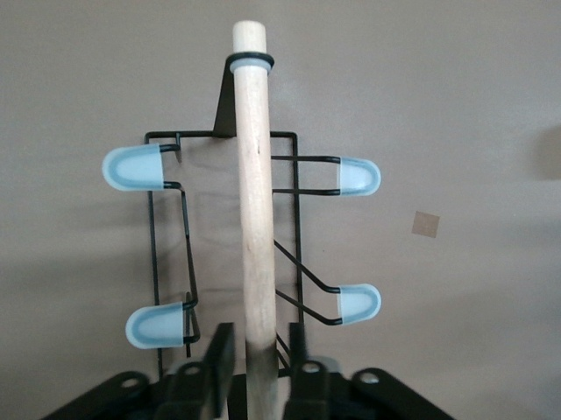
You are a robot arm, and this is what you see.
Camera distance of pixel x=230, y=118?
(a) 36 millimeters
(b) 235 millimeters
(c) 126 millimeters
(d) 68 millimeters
(b)
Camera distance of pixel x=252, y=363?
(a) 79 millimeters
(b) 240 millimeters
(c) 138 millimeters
(c)
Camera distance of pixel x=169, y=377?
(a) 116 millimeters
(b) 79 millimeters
(a)
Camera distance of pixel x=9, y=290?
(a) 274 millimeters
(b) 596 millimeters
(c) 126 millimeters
(a)
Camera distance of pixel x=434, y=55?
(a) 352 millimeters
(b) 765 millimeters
(a)
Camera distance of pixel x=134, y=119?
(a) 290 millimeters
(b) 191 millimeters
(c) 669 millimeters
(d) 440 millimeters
(a)
